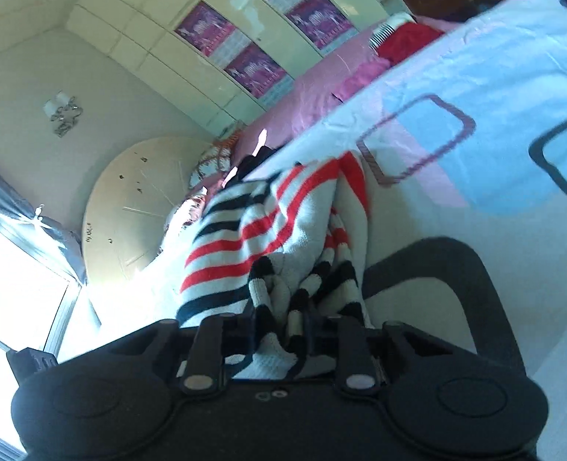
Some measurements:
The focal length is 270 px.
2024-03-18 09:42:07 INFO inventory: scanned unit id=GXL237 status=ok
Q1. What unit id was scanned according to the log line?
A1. The scanned unit id was GXL237.

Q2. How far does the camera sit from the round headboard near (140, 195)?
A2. Approximately 5.2 feet.

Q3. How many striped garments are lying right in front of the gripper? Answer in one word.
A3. One

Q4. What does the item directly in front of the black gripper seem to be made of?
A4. Soft fabric

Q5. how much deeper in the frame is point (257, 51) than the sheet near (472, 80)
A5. Approximately 5.8 feet.

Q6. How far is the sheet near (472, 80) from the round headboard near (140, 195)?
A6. Approximately 5.8 feet.

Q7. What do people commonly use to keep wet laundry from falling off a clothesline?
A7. Clothes pegs

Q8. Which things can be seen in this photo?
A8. A striped garment, a patterned bed sheet, a rounded headboard, a curtain, a tiled wall and a black gripper.

